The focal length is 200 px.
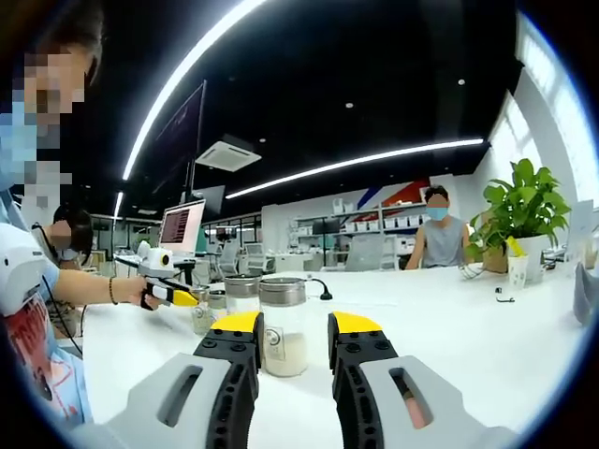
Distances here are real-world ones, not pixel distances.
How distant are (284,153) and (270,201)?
2.151 m

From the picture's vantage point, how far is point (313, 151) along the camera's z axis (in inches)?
143.45

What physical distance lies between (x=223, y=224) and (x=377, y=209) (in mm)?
4318

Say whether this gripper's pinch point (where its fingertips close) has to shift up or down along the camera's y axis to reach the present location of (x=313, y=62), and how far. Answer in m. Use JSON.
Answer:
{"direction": "up", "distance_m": 1.784}

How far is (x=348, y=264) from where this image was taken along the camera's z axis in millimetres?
2026

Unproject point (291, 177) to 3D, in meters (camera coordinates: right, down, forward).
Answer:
(-0.153, -1.074, 4.479)

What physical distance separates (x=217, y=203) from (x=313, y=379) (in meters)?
2.042

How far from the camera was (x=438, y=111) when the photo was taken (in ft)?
7.054

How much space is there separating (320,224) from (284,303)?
4103 mm

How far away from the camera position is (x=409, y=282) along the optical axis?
0.652 m

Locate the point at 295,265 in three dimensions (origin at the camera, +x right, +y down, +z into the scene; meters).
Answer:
(-0.055, 0.794, 3.721)

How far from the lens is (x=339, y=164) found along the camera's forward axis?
12.535 feet

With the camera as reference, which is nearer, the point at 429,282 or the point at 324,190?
the point at 429,282

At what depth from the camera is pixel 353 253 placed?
6.631 ft

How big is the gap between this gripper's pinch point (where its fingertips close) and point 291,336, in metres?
0.098

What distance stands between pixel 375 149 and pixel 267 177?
2603mm

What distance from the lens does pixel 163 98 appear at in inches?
58.69

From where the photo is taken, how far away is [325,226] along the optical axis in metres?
4.212

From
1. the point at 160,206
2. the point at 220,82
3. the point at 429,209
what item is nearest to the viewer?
the point at 429,209

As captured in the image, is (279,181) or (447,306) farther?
(279,181)

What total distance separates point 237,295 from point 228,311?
0.031 m

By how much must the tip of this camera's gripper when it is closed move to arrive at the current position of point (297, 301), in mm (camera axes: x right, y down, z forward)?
(-12, 30, 76)

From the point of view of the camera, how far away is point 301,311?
208mm

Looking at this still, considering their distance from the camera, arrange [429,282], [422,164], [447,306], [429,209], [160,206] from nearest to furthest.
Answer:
1. [447,306]
2. [429,282]
3. [429,209]
4. [422,164]
5. [160,206]

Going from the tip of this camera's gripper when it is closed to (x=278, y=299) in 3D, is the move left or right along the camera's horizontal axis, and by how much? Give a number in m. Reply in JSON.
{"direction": "left", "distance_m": 0.032}

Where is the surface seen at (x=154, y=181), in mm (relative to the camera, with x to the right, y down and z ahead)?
(-799, -233, 872)

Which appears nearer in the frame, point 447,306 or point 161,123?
point 447,306
